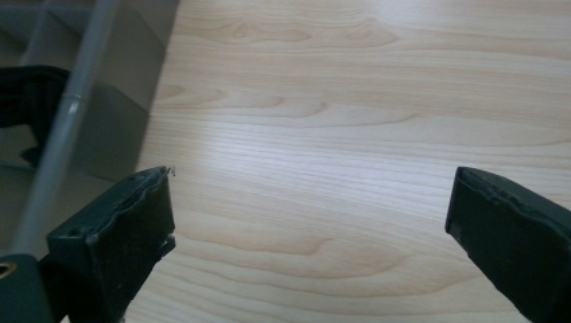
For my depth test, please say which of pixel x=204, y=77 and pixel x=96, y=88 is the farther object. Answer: Pixel x=204, y=77.
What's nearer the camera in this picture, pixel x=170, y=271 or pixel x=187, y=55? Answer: I'd say pixel x=170, y=271.
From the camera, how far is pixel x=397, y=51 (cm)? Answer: Depth: 22.0 centimetres.
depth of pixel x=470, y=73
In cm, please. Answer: 20.9 centimetres from the camera.
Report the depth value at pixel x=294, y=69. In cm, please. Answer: Maybe 22.8 centimetres.
